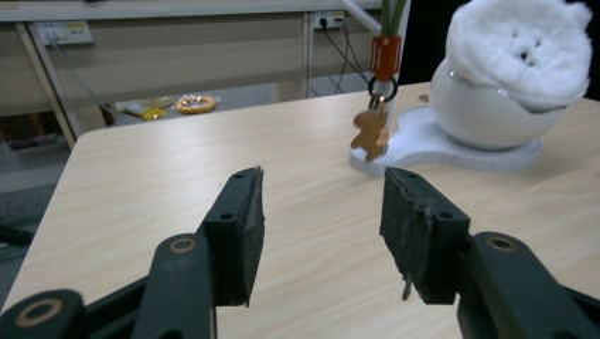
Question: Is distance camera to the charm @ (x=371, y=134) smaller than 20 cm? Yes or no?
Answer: no

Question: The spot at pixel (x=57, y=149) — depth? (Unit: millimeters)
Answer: 1796 mm or so.

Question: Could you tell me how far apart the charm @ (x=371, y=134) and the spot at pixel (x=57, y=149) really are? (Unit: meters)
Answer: My estimate is 2.119 m.

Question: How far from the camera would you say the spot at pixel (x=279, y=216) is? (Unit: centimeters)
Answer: 26.6 cm from the camera.

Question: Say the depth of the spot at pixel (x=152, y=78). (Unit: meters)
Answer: Its depth is about 1.397 m.

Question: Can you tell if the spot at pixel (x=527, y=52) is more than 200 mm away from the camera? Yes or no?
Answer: yes

